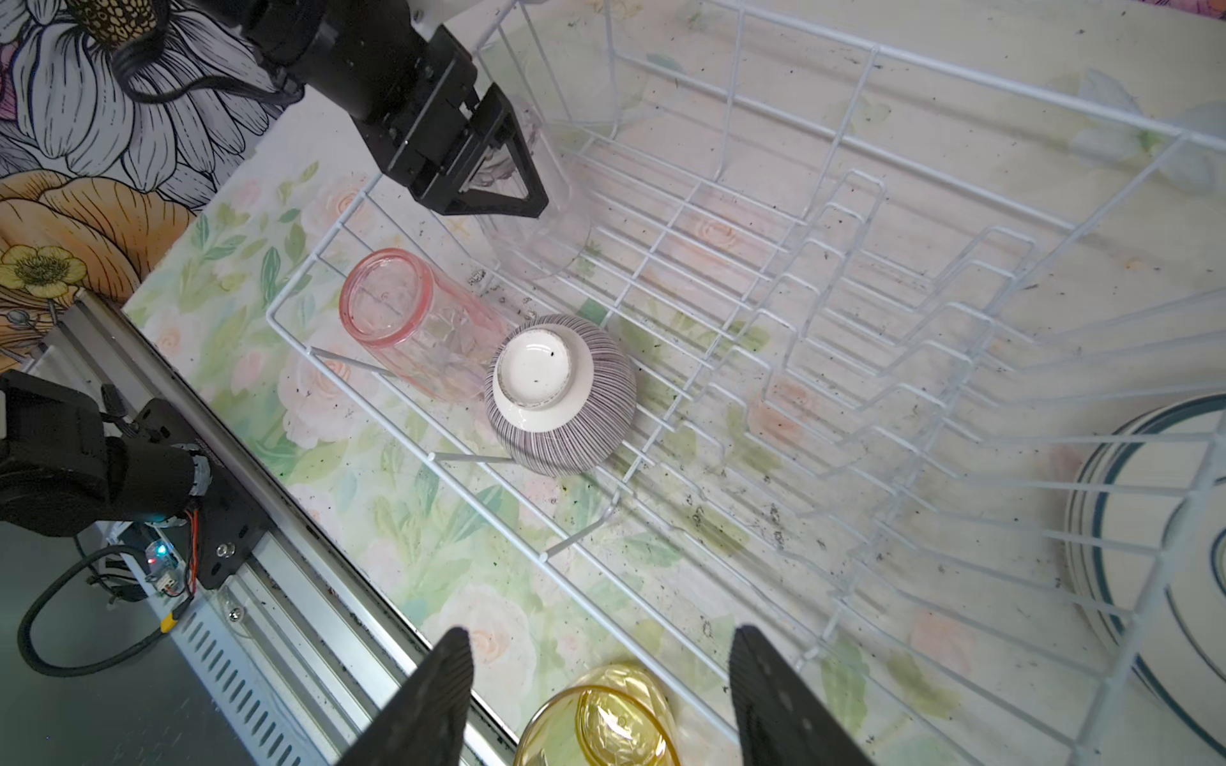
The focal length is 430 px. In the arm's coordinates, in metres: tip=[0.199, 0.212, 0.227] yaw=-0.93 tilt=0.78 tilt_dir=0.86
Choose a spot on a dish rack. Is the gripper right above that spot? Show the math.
Dish rack: at (896, 333)
Spot straight below the gripper: (664, 575)
Error right in the image: about 0.174 m
Error up in the image: about 0.155 m
Image right, in the arm's axes = (cos(yaw), sin(yaw)) = (cos(-0.93), sin(-0.93)) = (0.598, -0.802)
Image up, in the arm's axes = (-sin(yaw), cos(yaw)) = (0.802, 0.598)
Move = error right * image right + error up * image up = 0.174 * (0.598, -0.802) + 0.155 * (0.802, 0.598) = (0.228, -0.047) m
Target = tip + move = (0.199, 0.212) + (0.228, -0.047) = (0.427, 0.165) m
Distance to move = sqrt(0.228^2 + (-0.047)^2) = 0.233 m
Lined up (within 0.02 m)? 0.233 >= 0.02, so no
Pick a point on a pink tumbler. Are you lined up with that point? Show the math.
Pink tumbler: at (423, 325)
Spot straight below the gripper: (664, 575)
Error right in the image: about -0.133 m
Error up in the image: about 0.141 m
Image right, in the arm's axes = (cos(yaw), sin(yaw)) = (cos(-0.93), sin(-0.93)) = (0.598, -0.802)
Image up, in the arm's axes = (-sin(yaw), cos(yaw)) = (0.802, 0.598)
Move = error right * image right + error up * image up = -0.133 * (0.598, -0.802) + 0.141 * (0.802, 0.598) = (0.034, 0.191) m
Target = tip + move = (0.199, 0.212) + (0.034, 0.191) = (0.233, 0.403) m
Distance to move = sqrt(0.034^2 + 0.191^2) = 0.194 m
Lined up (within 0.02 m)? 0.194 >= 0.02, so no
